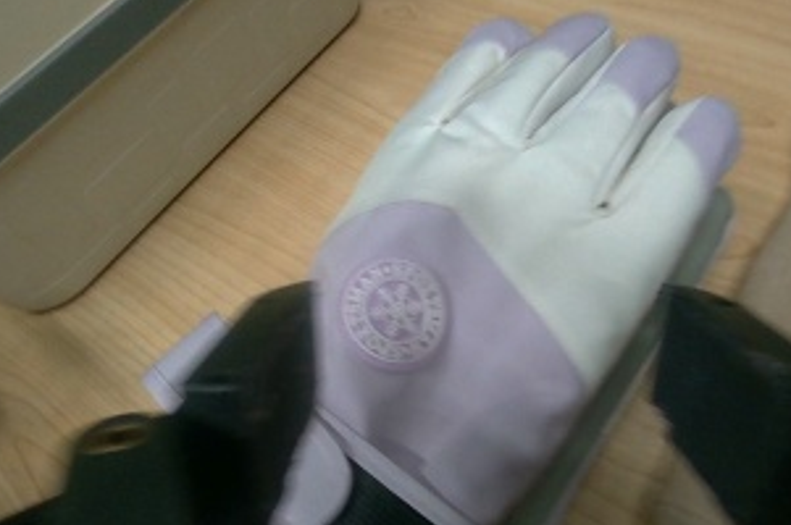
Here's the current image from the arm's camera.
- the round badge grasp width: 3 cm
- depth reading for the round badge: 15 cm
